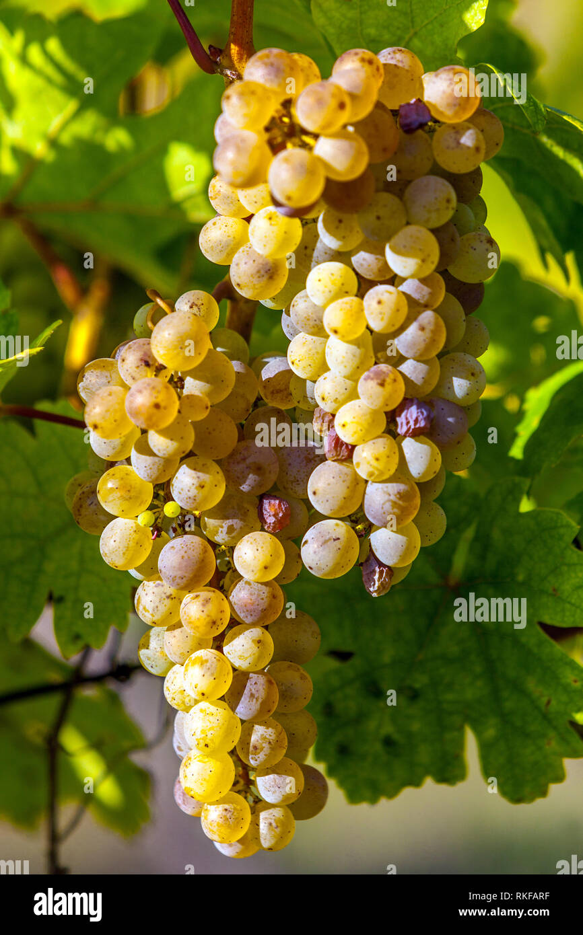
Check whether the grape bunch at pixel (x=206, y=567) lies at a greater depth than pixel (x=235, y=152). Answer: Yes
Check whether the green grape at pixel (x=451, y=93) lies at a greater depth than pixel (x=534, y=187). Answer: No
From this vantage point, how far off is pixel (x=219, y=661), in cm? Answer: 30.0 cm
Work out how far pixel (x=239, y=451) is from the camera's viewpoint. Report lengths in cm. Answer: 30.7 cm
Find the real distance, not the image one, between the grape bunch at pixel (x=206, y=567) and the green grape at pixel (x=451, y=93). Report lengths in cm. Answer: 13.8 cm
